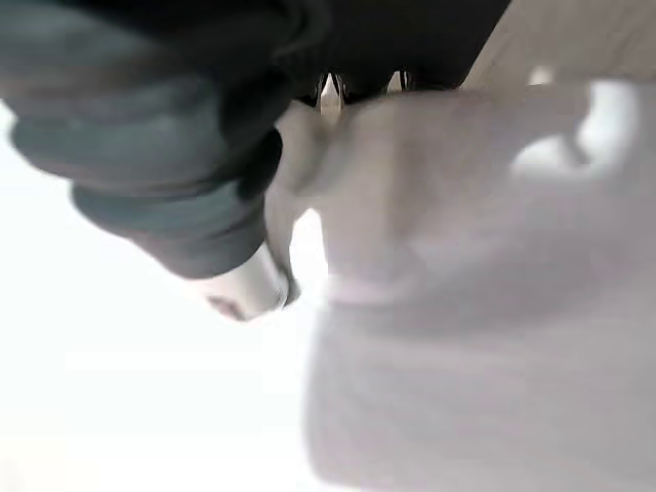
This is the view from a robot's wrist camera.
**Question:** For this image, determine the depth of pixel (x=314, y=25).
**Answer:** 89 mm

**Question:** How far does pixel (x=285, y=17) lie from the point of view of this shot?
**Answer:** 83 mm

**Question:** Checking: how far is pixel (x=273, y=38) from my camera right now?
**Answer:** 85 mm

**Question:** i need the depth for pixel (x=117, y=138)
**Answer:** 84 mm

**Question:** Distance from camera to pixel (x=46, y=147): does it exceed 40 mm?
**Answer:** yes

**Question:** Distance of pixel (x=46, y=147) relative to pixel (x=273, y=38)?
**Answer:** 67 mm

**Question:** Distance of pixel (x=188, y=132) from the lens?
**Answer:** 86 mm

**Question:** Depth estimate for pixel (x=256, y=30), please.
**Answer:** 81 mm

